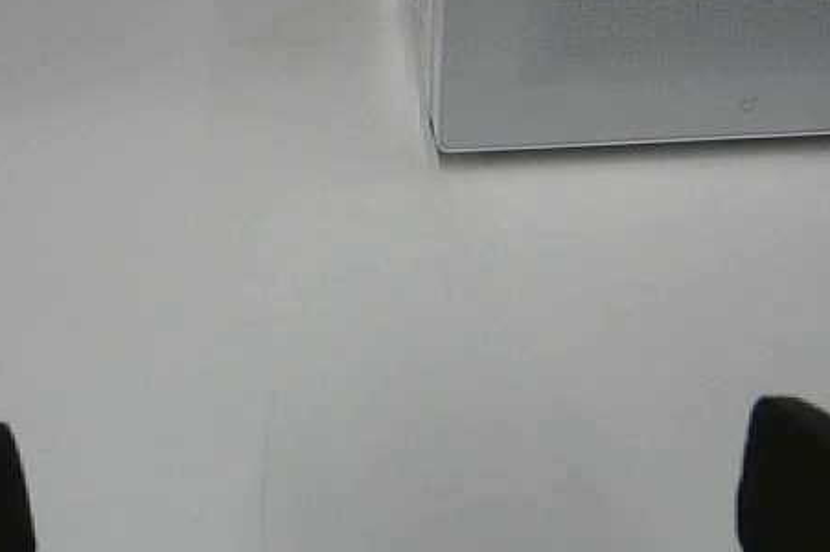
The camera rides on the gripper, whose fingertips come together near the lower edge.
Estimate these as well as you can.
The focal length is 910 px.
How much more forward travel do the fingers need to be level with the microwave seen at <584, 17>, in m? 0.383
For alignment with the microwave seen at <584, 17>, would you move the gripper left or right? right
